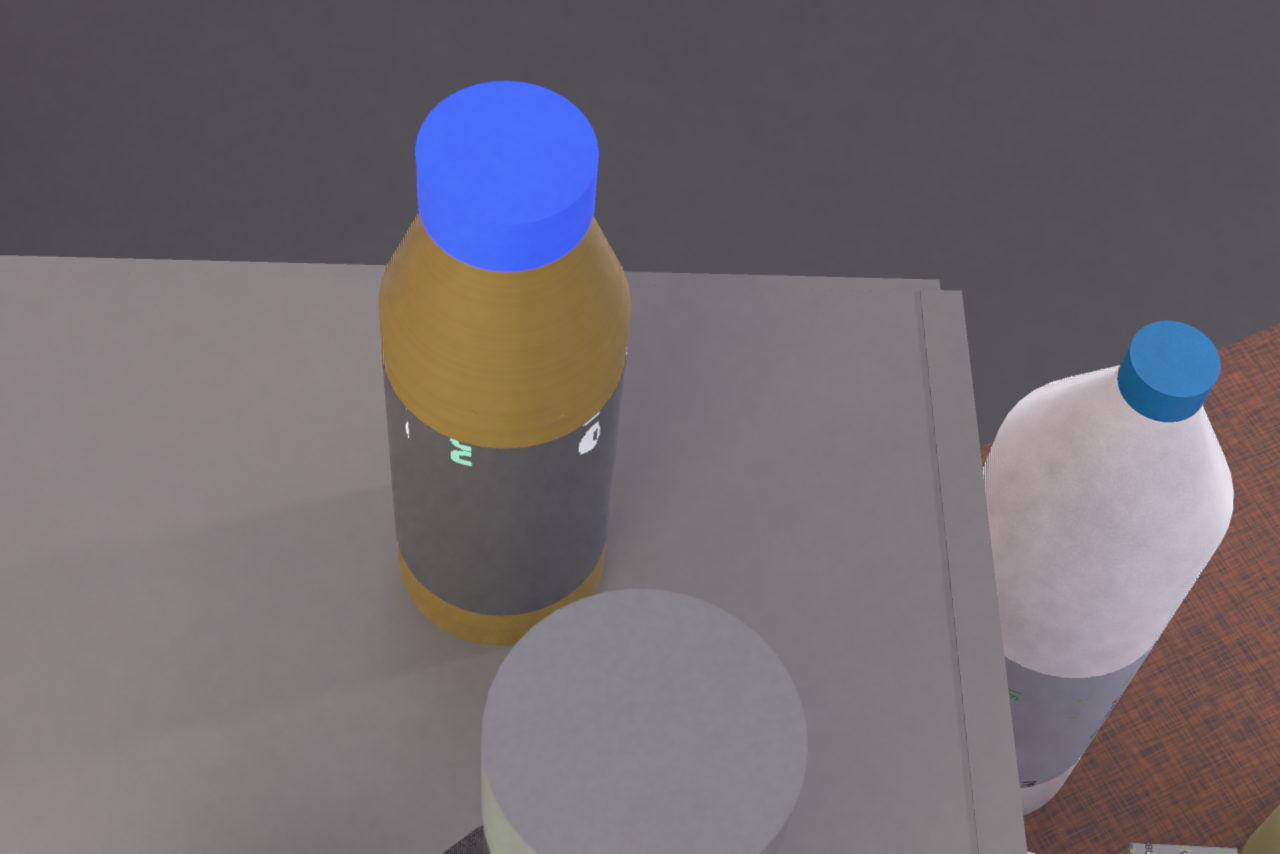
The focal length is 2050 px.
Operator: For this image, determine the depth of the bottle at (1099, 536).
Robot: ~0.707 m
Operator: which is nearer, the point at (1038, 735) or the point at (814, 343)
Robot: the point at (814, 343)
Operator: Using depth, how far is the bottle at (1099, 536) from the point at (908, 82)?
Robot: ~1.288 m
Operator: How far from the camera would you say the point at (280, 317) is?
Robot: ~0.485 m
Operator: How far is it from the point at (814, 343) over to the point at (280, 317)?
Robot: ~0.127 m
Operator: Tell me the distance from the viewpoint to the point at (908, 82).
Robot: ~1.939 m
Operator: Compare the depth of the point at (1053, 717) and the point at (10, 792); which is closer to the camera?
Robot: the point at (10, 792)
